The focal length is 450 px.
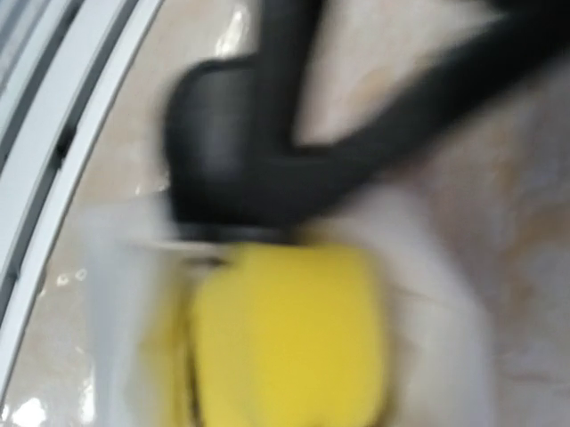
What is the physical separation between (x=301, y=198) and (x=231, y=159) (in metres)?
0.016

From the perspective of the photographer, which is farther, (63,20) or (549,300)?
(63,20)

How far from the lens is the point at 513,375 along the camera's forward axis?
0.181 meters

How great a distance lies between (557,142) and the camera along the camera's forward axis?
0.645ft

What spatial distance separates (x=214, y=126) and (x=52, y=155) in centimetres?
14.7

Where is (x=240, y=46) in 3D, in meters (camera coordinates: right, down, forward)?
(-0.018, -0.078, 0.204)

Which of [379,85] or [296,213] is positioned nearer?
[296,213]

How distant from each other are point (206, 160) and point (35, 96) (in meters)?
0.162

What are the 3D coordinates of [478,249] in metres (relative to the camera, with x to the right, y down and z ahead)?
(0.087, 0.016, 0.190)

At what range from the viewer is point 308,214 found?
8.0 centimetres

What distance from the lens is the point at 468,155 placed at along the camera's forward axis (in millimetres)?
196

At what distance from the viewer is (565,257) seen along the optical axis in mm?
189

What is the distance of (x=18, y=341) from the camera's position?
0.185 m

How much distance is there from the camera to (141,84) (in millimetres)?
202

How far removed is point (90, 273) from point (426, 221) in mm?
148

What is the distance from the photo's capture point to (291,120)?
2.95 inches

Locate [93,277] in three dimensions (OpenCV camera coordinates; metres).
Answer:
(-0.082, 0.028, 0.189)

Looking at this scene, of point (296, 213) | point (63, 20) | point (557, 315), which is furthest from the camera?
point (63, 20)

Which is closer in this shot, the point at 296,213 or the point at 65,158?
the point at 296,213

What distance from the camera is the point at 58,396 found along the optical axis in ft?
0.595

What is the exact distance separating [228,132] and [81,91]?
5.95 inches

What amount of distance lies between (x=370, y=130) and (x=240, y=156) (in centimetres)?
2.4

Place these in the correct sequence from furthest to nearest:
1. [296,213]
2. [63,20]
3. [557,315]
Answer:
1. [63,20]
2. [557,315]
3. [296,213]
